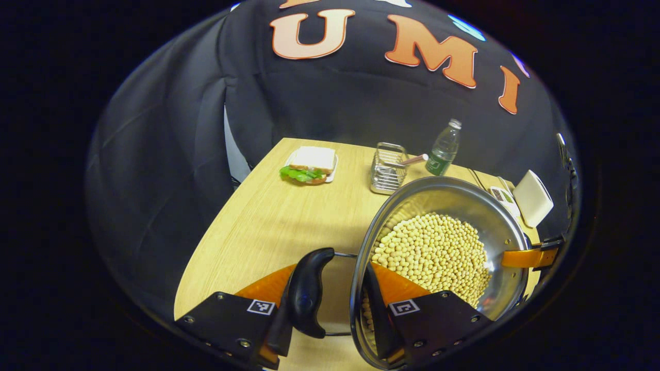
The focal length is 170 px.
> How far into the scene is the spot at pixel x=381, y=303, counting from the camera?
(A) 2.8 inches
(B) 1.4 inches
(A)
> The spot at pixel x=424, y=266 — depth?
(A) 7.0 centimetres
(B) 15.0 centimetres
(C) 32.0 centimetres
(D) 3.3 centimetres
(B)
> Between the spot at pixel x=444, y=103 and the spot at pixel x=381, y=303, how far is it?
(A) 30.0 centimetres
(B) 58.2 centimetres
(B)
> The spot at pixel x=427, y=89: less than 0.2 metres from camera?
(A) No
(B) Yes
(A)
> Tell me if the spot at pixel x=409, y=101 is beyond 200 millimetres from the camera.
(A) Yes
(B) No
(A)
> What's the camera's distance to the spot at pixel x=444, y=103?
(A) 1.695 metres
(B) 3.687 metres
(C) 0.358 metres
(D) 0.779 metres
(C)
